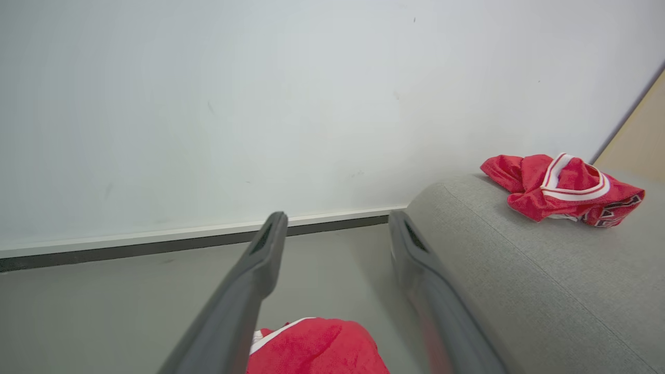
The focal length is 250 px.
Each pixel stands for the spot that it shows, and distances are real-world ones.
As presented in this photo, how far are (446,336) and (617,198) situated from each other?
0.529m

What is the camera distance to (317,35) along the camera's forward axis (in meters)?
0.491

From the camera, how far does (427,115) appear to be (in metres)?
0.715

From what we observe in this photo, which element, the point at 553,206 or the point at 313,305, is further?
the point at 313,305

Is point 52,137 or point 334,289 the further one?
point 334,289

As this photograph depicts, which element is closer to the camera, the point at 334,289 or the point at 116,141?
the point at 116,141

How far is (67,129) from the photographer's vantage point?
0.421 meters

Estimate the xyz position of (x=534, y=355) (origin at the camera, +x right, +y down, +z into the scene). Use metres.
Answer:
(0.295, 0.231, 0.356)

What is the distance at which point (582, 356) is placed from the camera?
312mm

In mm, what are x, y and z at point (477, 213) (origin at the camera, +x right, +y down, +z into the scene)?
(271, 29, 470)

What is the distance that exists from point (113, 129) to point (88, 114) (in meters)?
0.041

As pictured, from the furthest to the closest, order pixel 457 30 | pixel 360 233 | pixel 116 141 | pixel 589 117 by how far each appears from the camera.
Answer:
pixel 589 117, pixel 360 233, pixel 457 30, pixel 116 141

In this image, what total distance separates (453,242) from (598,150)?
4.948 feet

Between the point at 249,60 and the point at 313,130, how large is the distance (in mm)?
202

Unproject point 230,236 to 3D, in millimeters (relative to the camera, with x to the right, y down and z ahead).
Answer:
(-283, 105, 698)

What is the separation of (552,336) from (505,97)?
727mm

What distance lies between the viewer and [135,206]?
548 millimetres

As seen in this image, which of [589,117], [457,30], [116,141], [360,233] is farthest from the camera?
[589,117]

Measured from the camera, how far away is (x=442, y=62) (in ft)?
2.083

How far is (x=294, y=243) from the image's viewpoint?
2.517ft

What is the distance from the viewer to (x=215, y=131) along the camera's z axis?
0.524 m

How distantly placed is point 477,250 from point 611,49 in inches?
42.40

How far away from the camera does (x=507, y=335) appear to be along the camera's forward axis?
38.9 centimetres
